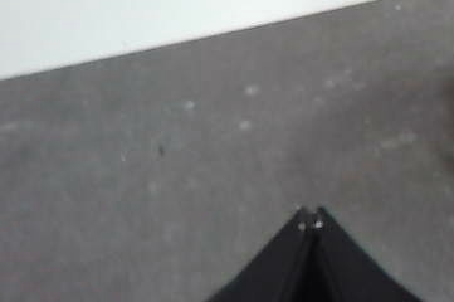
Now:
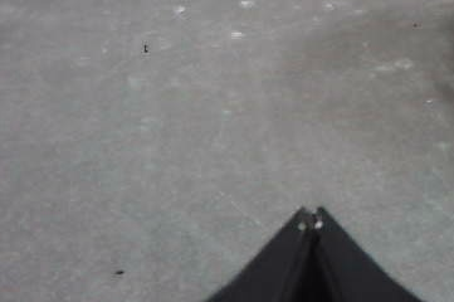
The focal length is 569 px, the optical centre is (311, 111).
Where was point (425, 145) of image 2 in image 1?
[436, 223]
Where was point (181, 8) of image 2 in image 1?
[191, 103]
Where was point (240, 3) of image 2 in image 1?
[246, 90]
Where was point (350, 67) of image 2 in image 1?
[356, 147]
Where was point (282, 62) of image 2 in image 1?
[291, 149]
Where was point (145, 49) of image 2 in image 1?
[161, 152]
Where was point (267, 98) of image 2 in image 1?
[280, 191]
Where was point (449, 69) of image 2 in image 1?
[451, 138]
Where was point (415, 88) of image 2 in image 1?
[420, 163]
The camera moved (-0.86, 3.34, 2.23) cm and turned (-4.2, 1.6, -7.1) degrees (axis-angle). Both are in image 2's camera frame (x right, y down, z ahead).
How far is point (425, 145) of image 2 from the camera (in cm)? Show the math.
Same point in image 1: (436, 223)
Lens distortion: small
With the camera's turn undone = (436, 223) rotated by (4.2, -1.6, 7.1) degrees = (406, 193)
Parallax in y = 193 − 145 = 48 px
Pixels from centre = 193 − 111 = 82 px
Depth = (focal length × move down − pixels from centre × move ahead) ÷ parallax = (569 × 3.34 − 82 × 2.23) ÷ 48 = (1900.46 − 182.86) ÷ 48 = 1717.6 ÷ 48 = 35.8 cm
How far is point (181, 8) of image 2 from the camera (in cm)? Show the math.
Same point in image 1: (191, 103)
Lens distortion: small
With the camera's turn undone = (191, 103) rotated by (4.2, -1.6, 7.1) degrees = (178, 45)
Parallax in y = 45 − 8 = 37 px
Pixels from centre = 45 − 111 = -66 px
Depth = (focal length × move down − pixels from centre × move ahead) ÷ parallax = (569 × 3.34 − (-66) × 2.23) ÷ 37 = (1900.46 − (-147.18)) ÷ 37 = 2047.64 ÷ 37 = 55.3 cm
